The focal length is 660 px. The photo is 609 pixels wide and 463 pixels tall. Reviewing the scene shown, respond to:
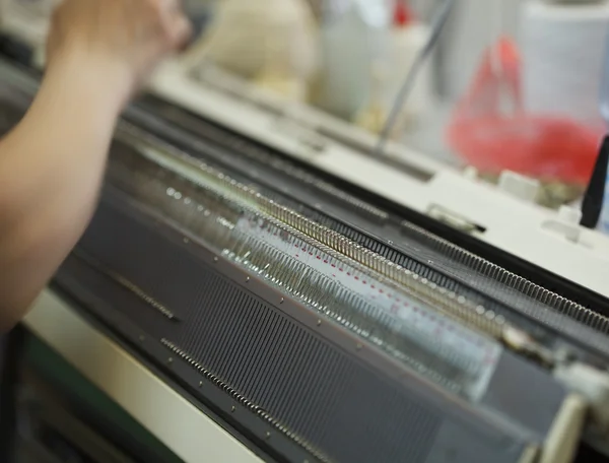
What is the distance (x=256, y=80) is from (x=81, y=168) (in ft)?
2.00

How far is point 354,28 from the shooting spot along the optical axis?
117cm

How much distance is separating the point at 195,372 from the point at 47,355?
31 cm

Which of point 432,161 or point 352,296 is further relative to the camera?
point 432,161

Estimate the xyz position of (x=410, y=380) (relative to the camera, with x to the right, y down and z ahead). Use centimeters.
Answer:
(9, 13, 56)

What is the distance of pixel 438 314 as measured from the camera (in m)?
0.56

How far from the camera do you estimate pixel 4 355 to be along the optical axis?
3.10ft

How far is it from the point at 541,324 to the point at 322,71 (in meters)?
0.76

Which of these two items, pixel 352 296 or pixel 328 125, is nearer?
pixel 352 296

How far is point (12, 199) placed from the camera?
22.8 inches

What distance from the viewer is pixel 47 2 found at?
135cm

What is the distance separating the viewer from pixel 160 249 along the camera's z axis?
753 mm

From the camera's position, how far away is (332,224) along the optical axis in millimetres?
703

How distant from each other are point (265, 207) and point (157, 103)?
0.39 metres

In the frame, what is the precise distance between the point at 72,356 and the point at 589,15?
845 millimetres

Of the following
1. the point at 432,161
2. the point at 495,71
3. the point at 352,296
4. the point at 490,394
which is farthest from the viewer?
the point at 495,71

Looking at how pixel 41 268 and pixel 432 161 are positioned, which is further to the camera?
pixel 432 161

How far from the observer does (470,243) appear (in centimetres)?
73

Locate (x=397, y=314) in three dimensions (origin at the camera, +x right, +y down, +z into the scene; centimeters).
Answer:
(8, 7, 59)

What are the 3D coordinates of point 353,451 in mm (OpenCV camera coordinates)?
(43, 193, 582)

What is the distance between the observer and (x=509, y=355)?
526 mm

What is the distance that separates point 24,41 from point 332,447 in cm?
98

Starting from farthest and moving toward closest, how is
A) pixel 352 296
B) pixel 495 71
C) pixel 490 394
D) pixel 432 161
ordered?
pixel 495 71
pixel 432 161
pixel 352 296
pixel 490 394
